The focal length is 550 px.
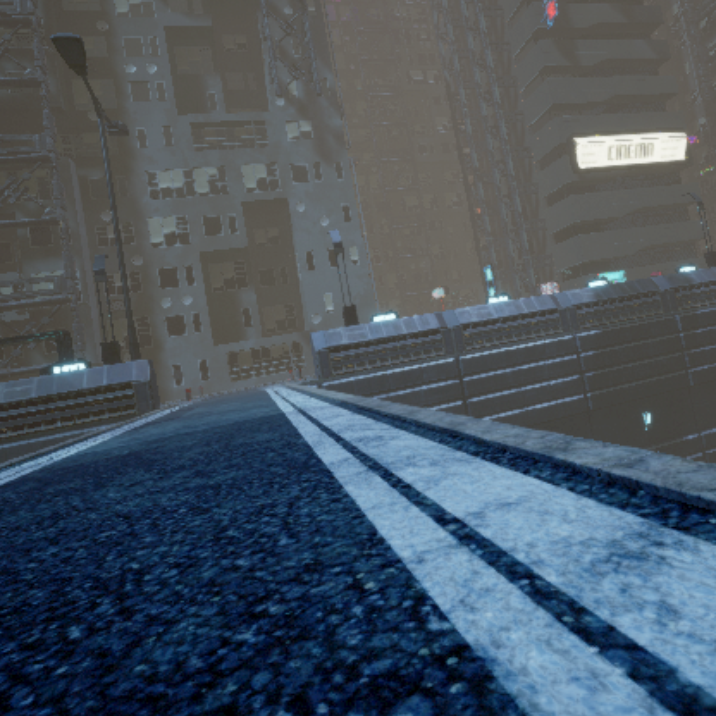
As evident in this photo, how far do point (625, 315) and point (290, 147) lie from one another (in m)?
24.4

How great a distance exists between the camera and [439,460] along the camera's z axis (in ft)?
9.38

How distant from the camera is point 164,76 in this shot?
3588 centimetres

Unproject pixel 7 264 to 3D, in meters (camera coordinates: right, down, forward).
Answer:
(-20.53, -5.84, 35.65)

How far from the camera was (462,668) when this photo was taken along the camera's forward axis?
104cm

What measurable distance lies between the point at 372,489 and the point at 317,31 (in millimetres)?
42407

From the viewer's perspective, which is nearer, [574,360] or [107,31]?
[574,360]

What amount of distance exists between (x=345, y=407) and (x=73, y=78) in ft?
121

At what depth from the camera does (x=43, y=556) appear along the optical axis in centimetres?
262

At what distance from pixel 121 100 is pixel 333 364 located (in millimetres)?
24517

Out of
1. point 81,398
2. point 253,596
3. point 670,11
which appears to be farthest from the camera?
point 670,11

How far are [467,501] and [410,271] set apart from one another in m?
63.3

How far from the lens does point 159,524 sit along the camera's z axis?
9.08 feet

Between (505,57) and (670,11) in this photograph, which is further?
(670,11)

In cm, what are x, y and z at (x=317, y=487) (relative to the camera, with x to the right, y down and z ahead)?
(-18, 62, 281)

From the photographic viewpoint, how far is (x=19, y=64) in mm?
32257

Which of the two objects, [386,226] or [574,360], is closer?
[574,360]

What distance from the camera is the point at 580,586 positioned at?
1222 mm

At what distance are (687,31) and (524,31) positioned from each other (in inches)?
924

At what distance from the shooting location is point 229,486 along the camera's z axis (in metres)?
3.35

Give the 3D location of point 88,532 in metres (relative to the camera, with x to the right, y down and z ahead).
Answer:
(-1.25, 0.81, 2.91)

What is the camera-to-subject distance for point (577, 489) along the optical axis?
198cm

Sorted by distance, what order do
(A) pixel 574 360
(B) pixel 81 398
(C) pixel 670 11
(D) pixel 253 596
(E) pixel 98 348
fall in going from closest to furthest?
(D) pixel 253 596 → (B) pixel 81 398 → (A) pixel 574 360 → (E) pixel 98 348 → (C) pixel 670 11
